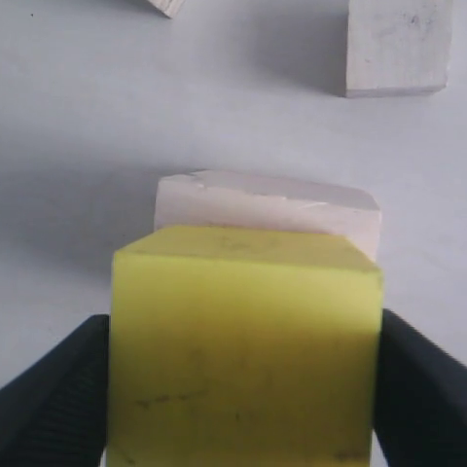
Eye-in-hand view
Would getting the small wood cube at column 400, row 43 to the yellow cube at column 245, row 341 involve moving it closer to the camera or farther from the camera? Closer.
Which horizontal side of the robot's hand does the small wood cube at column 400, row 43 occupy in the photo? Right.
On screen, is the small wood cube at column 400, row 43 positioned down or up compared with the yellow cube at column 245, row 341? Up.
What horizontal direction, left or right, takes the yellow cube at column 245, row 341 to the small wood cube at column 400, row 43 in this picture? Right.
